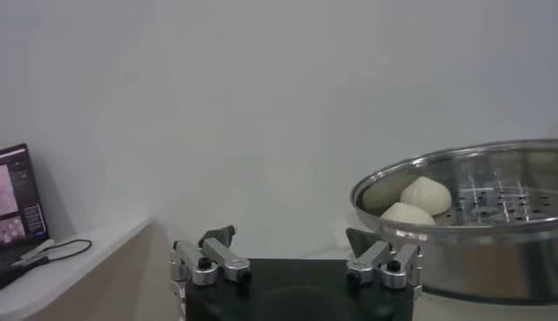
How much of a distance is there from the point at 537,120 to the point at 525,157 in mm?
324

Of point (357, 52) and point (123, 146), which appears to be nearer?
point (357, 52)

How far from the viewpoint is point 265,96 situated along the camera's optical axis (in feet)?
2.21

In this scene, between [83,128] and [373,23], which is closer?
[373,23]

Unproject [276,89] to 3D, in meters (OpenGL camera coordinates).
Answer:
(-0.008, 0.168, -0.667)

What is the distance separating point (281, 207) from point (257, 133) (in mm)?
191

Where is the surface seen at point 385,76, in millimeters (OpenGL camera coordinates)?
(236, 190, -638)

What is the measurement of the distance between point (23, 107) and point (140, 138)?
1.052 ft

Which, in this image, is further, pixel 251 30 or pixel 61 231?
pixel 61 231

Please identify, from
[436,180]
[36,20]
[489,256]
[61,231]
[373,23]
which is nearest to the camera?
[489,256]

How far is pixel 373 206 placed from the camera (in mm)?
450

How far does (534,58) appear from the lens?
605 mm

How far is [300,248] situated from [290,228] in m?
0.06

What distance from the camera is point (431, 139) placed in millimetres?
652

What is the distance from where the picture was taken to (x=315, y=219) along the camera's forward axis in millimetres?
712

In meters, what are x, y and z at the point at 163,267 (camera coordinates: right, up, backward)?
(-0.315, -0.284, -0.768)

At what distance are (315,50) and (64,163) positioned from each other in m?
0.70

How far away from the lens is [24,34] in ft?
2.30

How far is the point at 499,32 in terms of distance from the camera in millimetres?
602

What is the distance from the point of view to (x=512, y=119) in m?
0.63

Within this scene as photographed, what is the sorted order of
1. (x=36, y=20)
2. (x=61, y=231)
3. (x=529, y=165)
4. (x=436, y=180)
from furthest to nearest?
1. (x=61, y=231)
2. (x=36, y=20)
3. (x=436, y=180)
4. (x=529, y=165)

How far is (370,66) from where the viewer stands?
25.13 inches

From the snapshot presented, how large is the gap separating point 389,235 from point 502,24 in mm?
590
